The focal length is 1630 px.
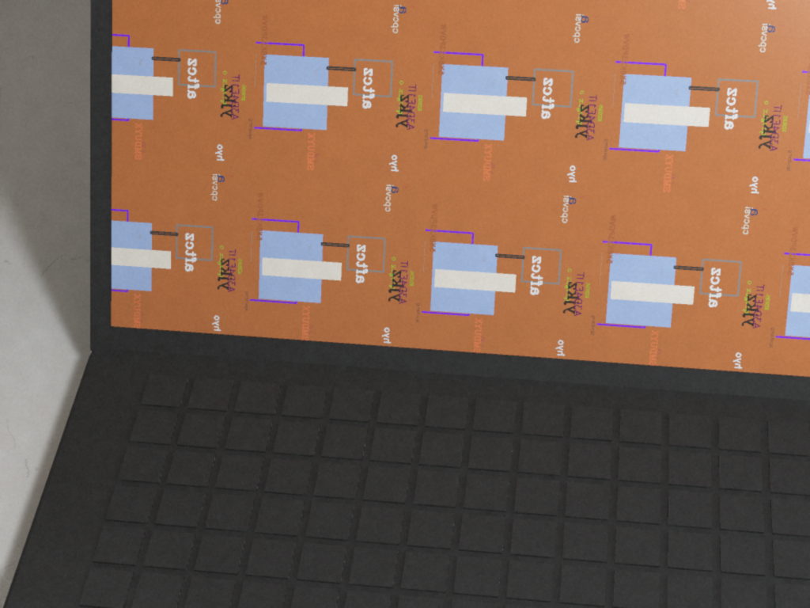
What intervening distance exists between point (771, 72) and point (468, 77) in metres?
0.115

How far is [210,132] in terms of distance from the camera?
0.646 metres

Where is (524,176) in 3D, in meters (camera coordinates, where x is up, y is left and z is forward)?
(0.050, -0.047, 0.636)

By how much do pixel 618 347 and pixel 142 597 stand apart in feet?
0.686

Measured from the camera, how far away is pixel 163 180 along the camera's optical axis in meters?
0.653

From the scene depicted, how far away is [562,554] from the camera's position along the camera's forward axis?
594mm

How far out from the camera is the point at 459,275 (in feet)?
2.125

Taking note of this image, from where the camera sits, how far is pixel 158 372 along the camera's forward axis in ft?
2.173

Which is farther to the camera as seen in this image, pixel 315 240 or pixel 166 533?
pixel 315 240

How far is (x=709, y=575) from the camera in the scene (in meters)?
0.587

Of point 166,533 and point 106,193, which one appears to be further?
point 106,193

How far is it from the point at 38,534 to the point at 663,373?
0.820 ft

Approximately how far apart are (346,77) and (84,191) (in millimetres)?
180

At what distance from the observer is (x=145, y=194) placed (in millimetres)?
655

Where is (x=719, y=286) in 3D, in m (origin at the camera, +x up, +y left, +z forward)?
(0.007, -0.123, 0.637)

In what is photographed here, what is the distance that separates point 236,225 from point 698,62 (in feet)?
0.630

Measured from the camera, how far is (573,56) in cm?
62.3

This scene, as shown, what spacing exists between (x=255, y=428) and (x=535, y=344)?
116 millimetres

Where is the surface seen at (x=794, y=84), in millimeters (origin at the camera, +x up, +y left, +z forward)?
(83, -148, 616)

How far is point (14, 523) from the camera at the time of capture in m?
0.626
